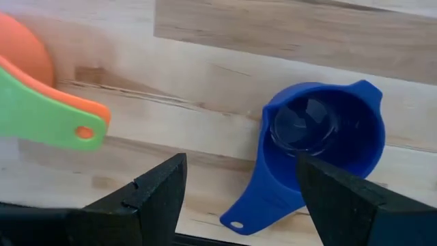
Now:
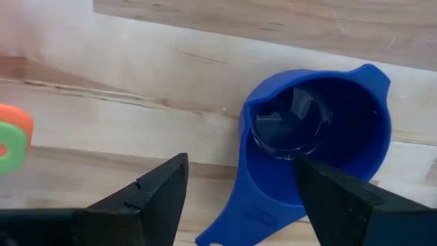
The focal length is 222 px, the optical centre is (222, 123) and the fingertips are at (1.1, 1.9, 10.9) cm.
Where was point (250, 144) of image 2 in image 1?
[268, 143]
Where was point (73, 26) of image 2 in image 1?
[138, 46]
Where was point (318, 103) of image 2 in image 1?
[328, 110]
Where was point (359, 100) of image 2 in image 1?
[359, 109]
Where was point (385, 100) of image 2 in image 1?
[379, 110]
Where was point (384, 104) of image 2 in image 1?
[378, 114]
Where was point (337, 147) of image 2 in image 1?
[343, 149]
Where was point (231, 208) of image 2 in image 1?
[249, 195]
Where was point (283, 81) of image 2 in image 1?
[294, 92]
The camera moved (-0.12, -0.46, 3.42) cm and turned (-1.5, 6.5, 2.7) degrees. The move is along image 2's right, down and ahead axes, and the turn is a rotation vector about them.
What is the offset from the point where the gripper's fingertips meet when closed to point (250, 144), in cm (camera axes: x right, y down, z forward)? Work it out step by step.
Match in image 1: (268, 143)
Lens distortion: small
Corrected for the turn = (268, 143) rotated by (1.5, -6.5, -2.7) degrees = (243, 135)
Disparity in y = 135 − 144 = -9 px, too small to triangulate
Depth by eye ≈ 14.9 cm
Right of the camera = (x − centre x) × depth ÷ focal length = (250 − 222) × 14.9 ÷ 222 = 1.9 cm
Down from the camera = (y − centre y) × depth ÷ focal length = (144 − 123) × 14.9 ÷ 222 = 1.4 cm
From the fingertips = (right, down, depth) − fingertips = (1.9, 1.4, 14.9) − (1.1, 1.9, 10.9) = (0.8, -0.5, 4.0) cm
Between the fingers? no
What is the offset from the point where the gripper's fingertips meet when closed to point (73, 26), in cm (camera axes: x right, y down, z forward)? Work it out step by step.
Match in image 1: (138, 46)
Lens distortion: small
Corrected for the turn = (138, 46) rotated by (1.5, -6.5, -2.7) degrees = (103, 40)
Disparity in x = 103 − 73 = 30 px
Pixels from centre = 103 − 222 = -119 px
Depth = (focal length × move right − pixels from centre × move ahead) ÷ disparity = (222 × (-0.12) − (-119) × 3.42) ÷ 30 = (-26.64 − (-406.98)) ÷ 30 = 380.34 ÷ 30 = 12.7 cm
Right of the camera ≈ -8.7 cm
Down from the camera ≈ -5.6 cm
From the fingertips = (right, down, depth) − fingertips = (-8.7, -5.6, 12.7) − (1.1, 1.9, 10.9) = (-9.8, -7.5, 1.8) cm
Between the fingers? no
